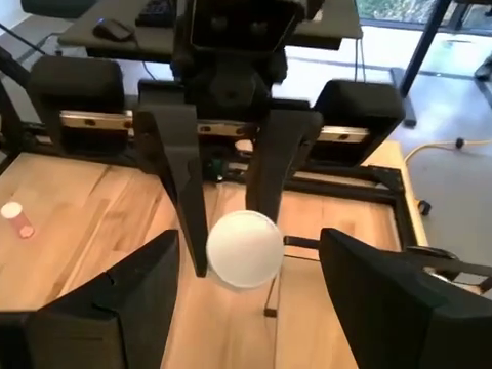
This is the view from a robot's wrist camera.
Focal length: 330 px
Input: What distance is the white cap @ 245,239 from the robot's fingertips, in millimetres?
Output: approximately 4 millimetres
